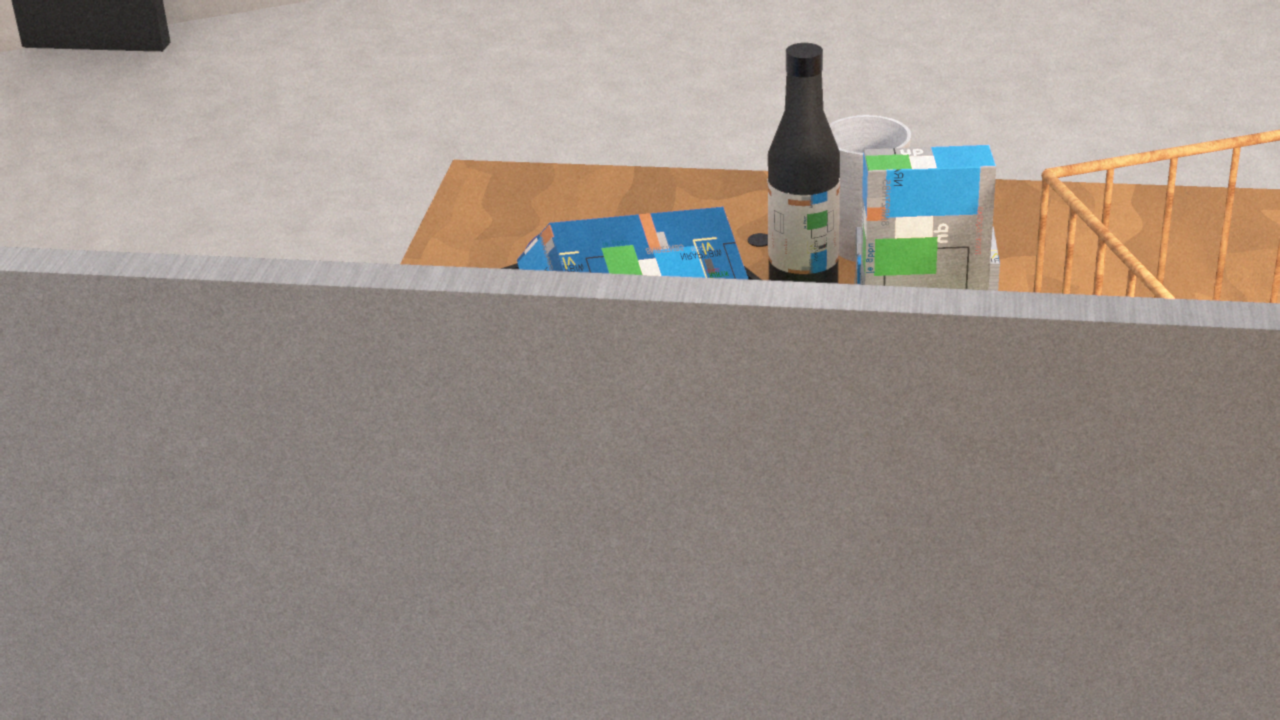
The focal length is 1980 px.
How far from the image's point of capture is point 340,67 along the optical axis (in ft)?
14.290

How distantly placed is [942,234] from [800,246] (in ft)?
0.532

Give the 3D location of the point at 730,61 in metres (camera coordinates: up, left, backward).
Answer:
(0.648, -0.196, -4.297)

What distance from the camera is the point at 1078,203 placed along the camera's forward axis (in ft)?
4.617

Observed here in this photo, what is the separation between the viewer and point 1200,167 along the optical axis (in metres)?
3.801

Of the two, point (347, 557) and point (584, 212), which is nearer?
point (347, 557)

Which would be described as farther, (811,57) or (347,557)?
(811,57)

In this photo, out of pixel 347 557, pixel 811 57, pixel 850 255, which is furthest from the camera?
pixel 850 255

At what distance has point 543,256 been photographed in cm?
153.1

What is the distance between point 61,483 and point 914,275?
809 mm

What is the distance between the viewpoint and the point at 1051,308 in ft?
2.586

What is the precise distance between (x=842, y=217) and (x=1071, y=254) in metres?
0.337

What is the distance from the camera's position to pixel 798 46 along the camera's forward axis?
1599 millimetres

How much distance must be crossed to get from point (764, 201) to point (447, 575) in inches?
39.88

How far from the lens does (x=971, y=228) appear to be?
1526 millimetres

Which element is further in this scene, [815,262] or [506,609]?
[815,262]

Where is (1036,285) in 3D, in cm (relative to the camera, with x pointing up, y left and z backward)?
(5.7, -30.1, -150.3)

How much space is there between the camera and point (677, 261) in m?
1.558

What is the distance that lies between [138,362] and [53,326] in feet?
0.130

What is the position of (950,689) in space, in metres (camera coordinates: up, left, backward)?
(-0.149, -0.140, -0.894)

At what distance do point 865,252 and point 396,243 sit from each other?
223.6 centimetres

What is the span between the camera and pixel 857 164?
5.574 ft

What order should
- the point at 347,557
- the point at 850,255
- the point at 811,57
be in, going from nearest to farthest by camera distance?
the point at 347,557, the point at 811,57, the point at 850,255
